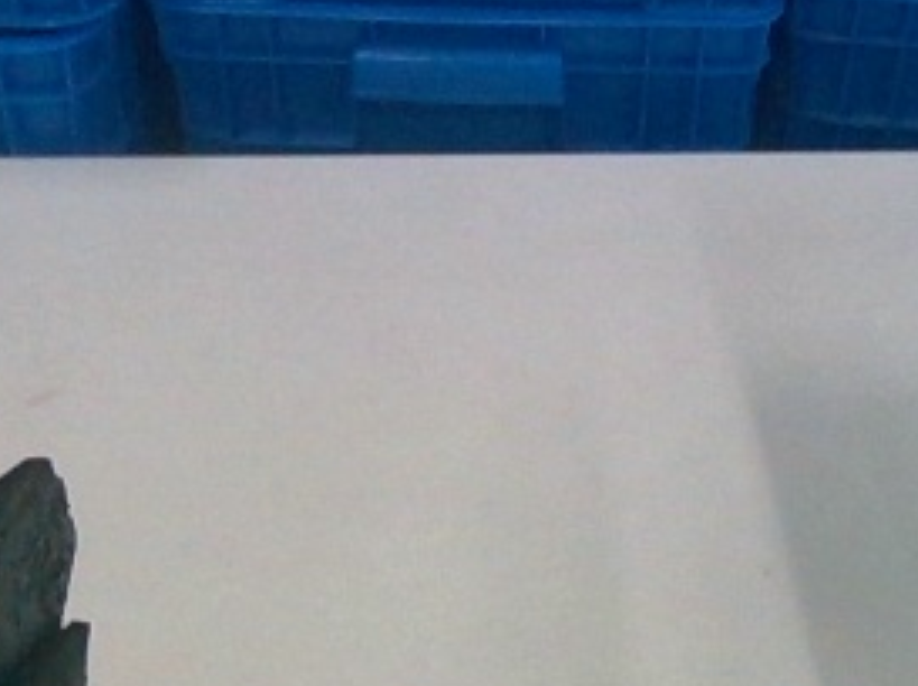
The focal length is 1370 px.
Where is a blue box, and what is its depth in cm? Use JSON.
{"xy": [334, 79], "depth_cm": 67.1}
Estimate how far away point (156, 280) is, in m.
0.55
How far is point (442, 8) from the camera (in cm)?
65.3
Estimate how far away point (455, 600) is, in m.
0.40
